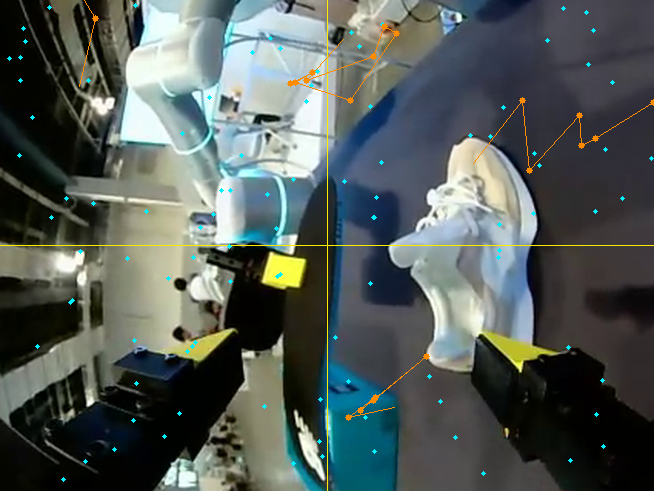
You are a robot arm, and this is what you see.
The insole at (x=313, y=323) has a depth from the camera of 22 cm.
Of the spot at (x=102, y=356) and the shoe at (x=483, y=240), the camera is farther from the spot at (x=102, y=356).
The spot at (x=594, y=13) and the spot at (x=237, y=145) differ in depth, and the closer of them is the spot at (x=594, y=13).
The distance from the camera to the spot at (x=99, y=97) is 496 cm.
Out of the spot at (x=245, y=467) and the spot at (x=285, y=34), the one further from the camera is the spot at (x=245, y=467).
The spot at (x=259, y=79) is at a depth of 333 cm.
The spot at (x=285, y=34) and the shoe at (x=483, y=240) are 386 cm apart.
